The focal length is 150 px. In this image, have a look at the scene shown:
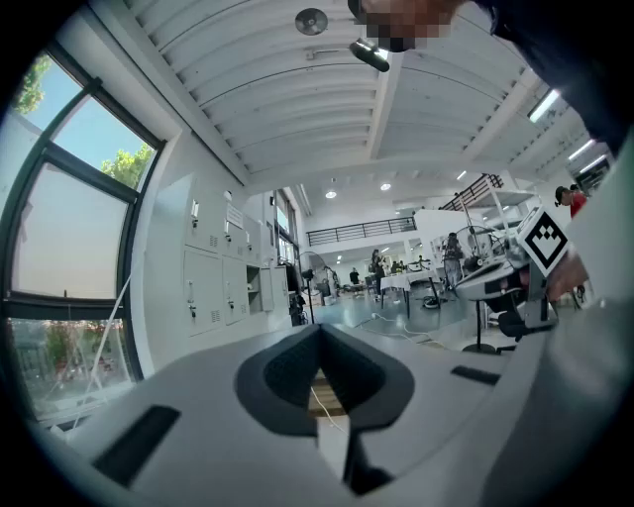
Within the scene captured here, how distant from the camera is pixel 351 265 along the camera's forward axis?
540.8 cm

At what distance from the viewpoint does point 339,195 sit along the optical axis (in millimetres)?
5596

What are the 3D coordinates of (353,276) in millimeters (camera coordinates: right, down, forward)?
(1245, 872, 5010)

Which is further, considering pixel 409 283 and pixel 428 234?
pixel 428 234

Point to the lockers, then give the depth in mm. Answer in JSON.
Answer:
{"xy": [213, 282], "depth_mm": 752}

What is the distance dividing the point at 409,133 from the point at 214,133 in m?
2.444

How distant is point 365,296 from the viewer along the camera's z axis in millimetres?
4680

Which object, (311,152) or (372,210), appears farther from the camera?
(372,210)

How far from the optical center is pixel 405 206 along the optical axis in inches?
204.84

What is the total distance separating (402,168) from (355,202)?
3604 mm

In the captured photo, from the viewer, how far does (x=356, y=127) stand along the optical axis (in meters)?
1.491

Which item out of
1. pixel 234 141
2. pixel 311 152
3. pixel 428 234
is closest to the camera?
pixel 234 141

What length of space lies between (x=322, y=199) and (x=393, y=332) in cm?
509.7

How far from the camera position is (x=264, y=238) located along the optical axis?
161.2cm

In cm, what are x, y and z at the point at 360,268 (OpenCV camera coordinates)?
(157.5, 63.5, 530.3)

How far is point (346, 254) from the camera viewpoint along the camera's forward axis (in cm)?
547.8

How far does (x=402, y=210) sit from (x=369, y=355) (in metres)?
6.483

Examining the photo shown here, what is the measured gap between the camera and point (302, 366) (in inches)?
3.15
